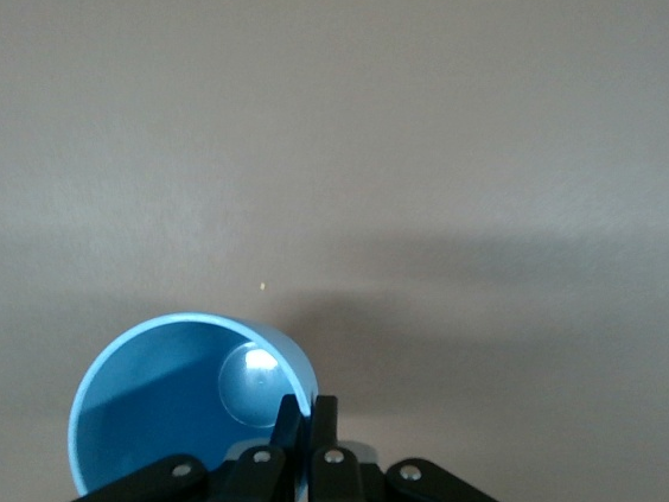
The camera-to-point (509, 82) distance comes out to twenty-nine centimetres.
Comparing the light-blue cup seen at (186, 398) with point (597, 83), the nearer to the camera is the light-blue cup seen at (186, 398).
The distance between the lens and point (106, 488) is ten centimetres.
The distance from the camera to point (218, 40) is twenty-eight centimetres.
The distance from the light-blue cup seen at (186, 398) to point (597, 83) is thirty centimetres.
